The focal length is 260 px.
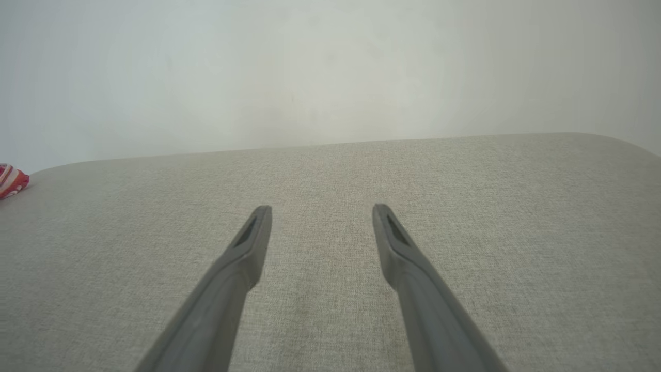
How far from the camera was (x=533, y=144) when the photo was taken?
0.311 metres

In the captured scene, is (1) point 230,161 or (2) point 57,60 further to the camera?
(2) point 57,60

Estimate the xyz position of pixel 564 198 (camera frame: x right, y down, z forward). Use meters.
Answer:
(0.201, -0.006, 0.212)

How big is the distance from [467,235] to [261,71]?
0.468 meters

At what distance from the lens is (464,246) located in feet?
0.588

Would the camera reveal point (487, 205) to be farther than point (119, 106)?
No

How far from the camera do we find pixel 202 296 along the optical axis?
68 millimetres

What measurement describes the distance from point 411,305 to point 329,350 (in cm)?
8.5

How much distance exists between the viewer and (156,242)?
21.7 cm

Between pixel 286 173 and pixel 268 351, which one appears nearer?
pixel 268 351

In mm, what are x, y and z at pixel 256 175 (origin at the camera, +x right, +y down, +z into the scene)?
(-90, -35, 301)

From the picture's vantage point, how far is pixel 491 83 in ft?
1.454

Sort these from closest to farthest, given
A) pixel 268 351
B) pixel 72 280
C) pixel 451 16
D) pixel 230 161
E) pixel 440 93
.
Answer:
pixel 268 351
pixel 72 280
pixel 230 161
pixel 451 16
pixel 440 93

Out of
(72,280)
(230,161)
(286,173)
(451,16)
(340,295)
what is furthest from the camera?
(451,16)

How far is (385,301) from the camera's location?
5.99 inches

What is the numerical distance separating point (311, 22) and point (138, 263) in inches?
17.45

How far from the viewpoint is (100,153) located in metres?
0.626

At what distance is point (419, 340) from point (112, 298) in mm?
214

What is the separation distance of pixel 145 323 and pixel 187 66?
0.509 m

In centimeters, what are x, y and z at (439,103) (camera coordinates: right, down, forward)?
(20.4, -19.2, 47.2)

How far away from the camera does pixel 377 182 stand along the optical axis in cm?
25.7

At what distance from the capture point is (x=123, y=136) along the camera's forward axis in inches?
23.28

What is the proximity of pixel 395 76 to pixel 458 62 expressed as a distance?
0.358ft
